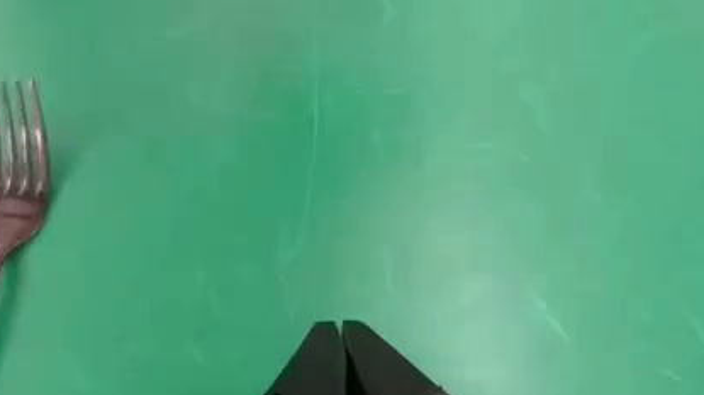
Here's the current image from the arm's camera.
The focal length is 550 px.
Q1. Which way and how far, horizontally and vertically, to line the fingers up with the fork located at (21, 177)? (in inches)
A1. For a straight-on approach to the fork located at (21, 177), shift the end effector 4.6 inches to the left and 0.2 inches up.

Q2. Say the depth of the fork located at (21, 177). (in inches)
A2. Relative to the camera, the fork located at (21, 177) sits at a depth of 9.0 inches.

